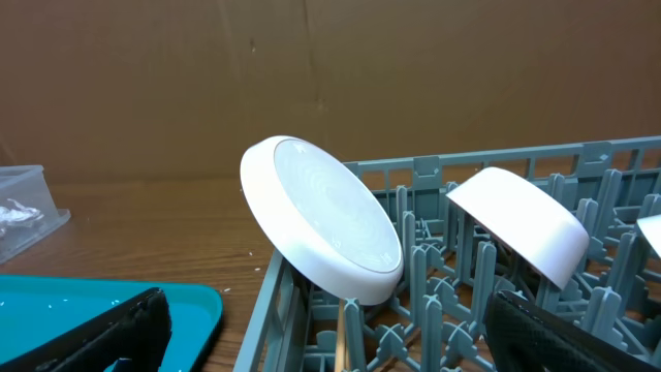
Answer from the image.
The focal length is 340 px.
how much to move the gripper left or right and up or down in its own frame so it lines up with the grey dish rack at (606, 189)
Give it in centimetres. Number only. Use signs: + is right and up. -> 27.8, -7.1
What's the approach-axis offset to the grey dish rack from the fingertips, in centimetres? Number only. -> 23.0
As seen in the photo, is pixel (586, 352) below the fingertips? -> yes
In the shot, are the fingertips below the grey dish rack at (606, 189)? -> yes
